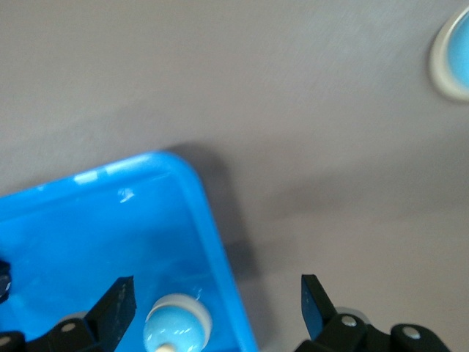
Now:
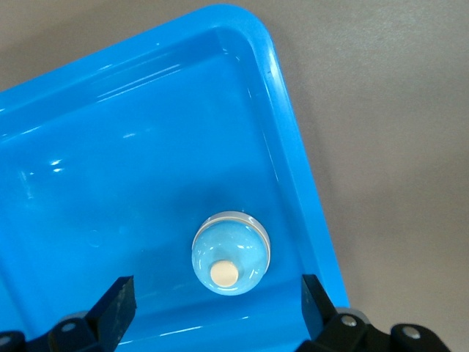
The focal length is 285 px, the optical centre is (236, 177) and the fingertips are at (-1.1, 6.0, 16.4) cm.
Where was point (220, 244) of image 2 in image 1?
[164, 331]
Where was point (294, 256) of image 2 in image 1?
[229, 329]
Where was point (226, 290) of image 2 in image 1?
out of view
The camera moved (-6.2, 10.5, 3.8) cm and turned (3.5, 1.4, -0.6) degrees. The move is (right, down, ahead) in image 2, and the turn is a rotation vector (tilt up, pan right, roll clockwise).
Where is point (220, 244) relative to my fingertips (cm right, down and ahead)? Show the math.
Same point in image 1: (164, 331)
Lens distortion: small
Without the rotation = (164, 331) rotated by (-3.5, -1.4, 0.6) degrees = (152, 355)
Parallax in y = 355 - 244 = 111 px
Pixels from centre = 355 - 177 = 178 px
Depth = (focal length * move down - pixels from centre * move ahead) / parallax = (285 * 10.5 - 178 * 3.8) / 111 = (2992.5 - 676.4) / 111 = 2316.1 / 111 = 20.9 cm
Right of the camera = (x - centre x) * depth / focal length = (220 - 236) * 20.9 / 285 = -1.2 cm
Down from the camera = (y - centre y) * depth / focal length = (244 - 177) * 20.9 / 285 = 4.9 cm
From the fingertips = (right, down, depth) - fingertips = (-1.2, 4.9, 20.9) - (-1.1, 6.0, 16.4) = (-0.1, -1.1, 4.5) cm
Between the fingers? no
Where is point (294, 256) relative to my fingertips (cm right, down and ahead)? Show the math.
Same point in image 1: (229, 329)
Lens distortion: small
Without the rotation = (229, 329) rotated by (-3.5, -1.4, 0.6) degrees = (220, 352)
Parallax in y = 352 - 256 = 96 px
Pixels from centre = 352 - 177 = 175 px
Depth = (focal length * move down - pixels from centre * move ahead) / parallax = (285 * 10.5 - 175 * 3.8) / 96 = (2992.5 - 665) / 96 = 2327.5 / 96 = 24.2 cm
Right of the camera = (x - centre x) * depth / focal length = (294 - 236) * 24.2 / 285 = 4.9 cm
Down from the camera = (y - centre y) * depth / focal length = (256 - 177) * 24.2 / 285 = 6.7 cm
From the fingertips = (right, down, depth) - fingertips = (4.9, 6.7, 24.2) - (-1.1, 6.0, 16.4) = (6.0, 0.7, 7.8) cm
Between the fingers? no
